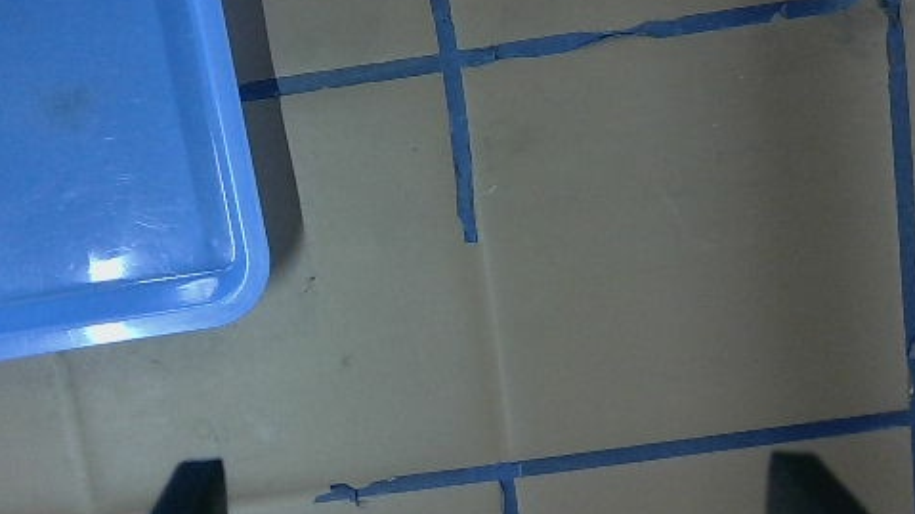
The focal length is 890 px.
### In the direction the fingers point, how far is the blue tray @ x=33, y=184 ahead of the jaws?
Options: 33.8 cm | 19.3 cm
33.8 cm

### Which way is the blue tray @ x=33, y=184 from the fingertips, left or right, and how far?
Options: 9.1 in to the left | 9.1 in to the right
9.1 in to the left

